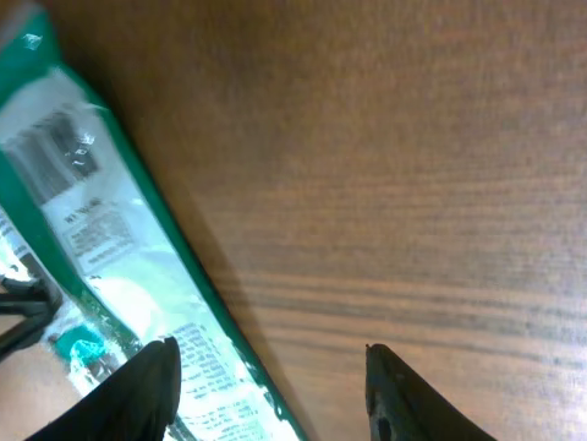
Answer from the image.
Operator: Determine the axial distance between the fingertips and the packet at pixel (21, 165). Answer in cm.
Robot: 10.7 centimeters
Operator: Must the end effector translate rightward to align with the packet at pixel (21, 165)?
Robot: no
